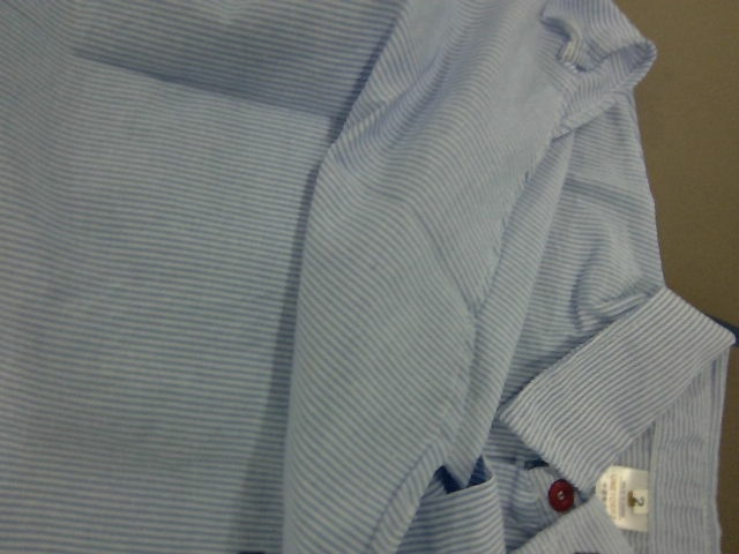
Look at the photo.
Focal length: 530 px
Q1. What's the distance from my viewpoint to the spot at 405,241? A rough figure will do. Tell me briefly.
A1. 20 centimetres or so.

Q2. what depth is the spot at 696,421 at
A rough figure will do. Answer in a sentence.
A2. The depth is 24 centimetres.

Q3. The spot at 256,100: more than 10 centimetres from the lens or not?
A3. yes

